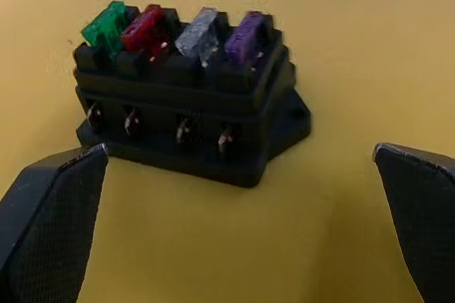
Operator: If the robot turned its wrist camera as little as possible so that the green fuse at <103, 31> ended up dead centre, would it turn left or right?
Robot: left
Operator: If the robot must push one through a tight opening, which is the safer choice, the red fuse at <146, 34> or the small black rectangular fuse box at <197, 99>?
Robot: the red fuse
Operator: If a slot were cut just big enough for the small black rectangular fuse box at <197, 99> to pass through lying flat, could the purple fuse at <242, 46> also pass through it?
Robot: yes
Operator: A vertical line starts at the photo's centre and slides sideways. To reach a side edge without ever crossing the green fuse at <103, 31>, which way should it slide, left or right?
Robot: right
